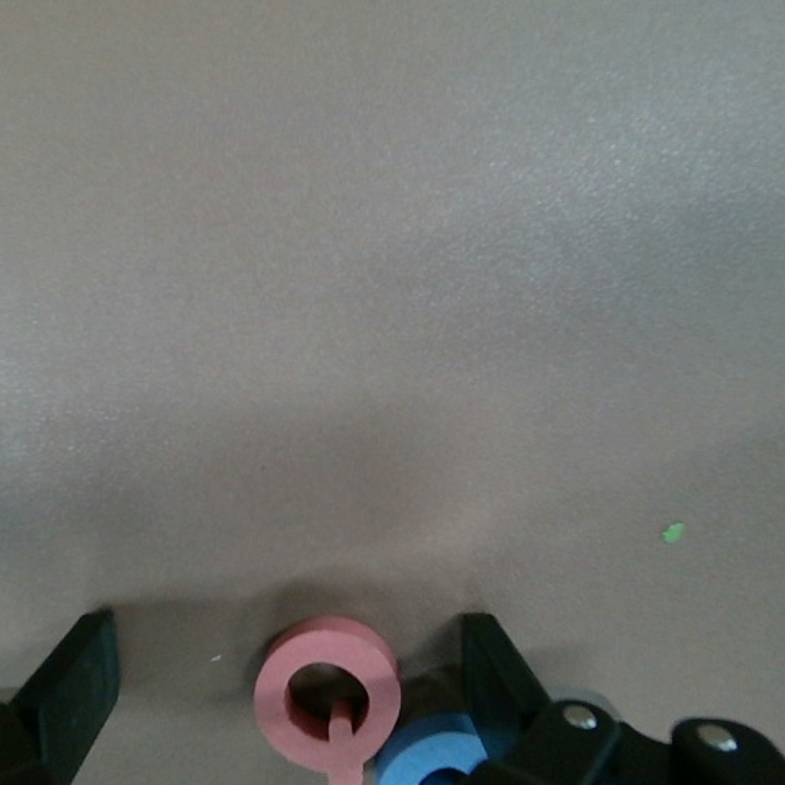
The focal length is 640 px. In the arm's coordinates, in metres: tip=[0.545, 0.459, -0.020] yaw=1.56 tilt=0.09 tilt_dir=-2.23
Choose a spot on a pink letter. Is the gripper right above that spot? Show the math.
Pink letter: pixel (327, 689)
Going straight down, the gripper lands at: (288, 625)
Error right in the picture: about 0.011 m
Error up in the picture: about -0.008 m
Picture right, in the arm's axes = (cos(yaw), sin(yaw)) = (cos(1.56), sin(1.56)) = (0.011, 1.000)
Picture up, in the arm's axes = (-sin(yaw), cos(yaw)) = (-1.000, 0.011)
Move = error right * picture right + error up * picture up = 0.011 * (0.011, 1.000) + (-0.008) * (-1.000, 0.011) = (0.008, 0.011) m
Goal = tip + move = (0.545, 0.459) + (0.008, 0.011) = (0.553, 0.470) m
Distance to move = sqrt(0.008^2 + 0.011^2) = 0.014 m
Lined up (within 0.02 m)? 0.014 < 0.02, so yes
